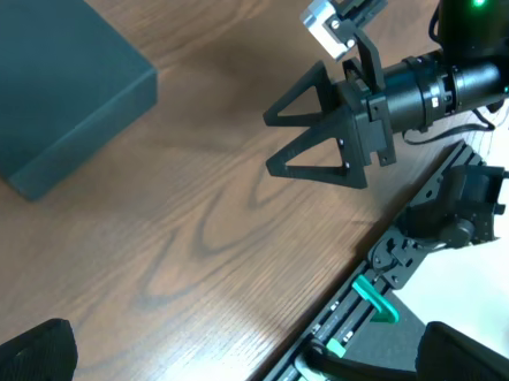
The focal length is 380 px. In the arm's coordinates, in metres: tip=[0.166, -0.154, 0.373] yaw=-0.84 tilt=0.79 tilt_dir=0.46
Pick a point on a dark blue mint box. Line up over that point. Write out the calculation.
Dark blue mint box: at (27, 70)
Spot straight below the gripper: (159, 325)
Error right in the image ≈ -0.165 m
Error up in the image ≈ 0.262 m
Image right, in the arm's axes = (cos(yaw), sin(yaw)) = (cos(-0.84), sin(-0.84)) = (0.667, -0.745)
Image up, in the arm's axes = (-sin(yaw), cos(yaw)) = (0.745, 0.667)
Move = error right × image right + error up × image up = -0.165 × (0.667, -0.745) + 0.262 × (0.745, 0.667) = (0.085, 0.298) m
Target = tip + move = (0.166, -0.154) + (0.085, 0.298) = (0.251, 0.144) m
Distance to move = √(0.085² + 0.298²) = 0.310 m
Lined up before moving (within 0.02 m)? 0.310 ≥ 0.02, so no
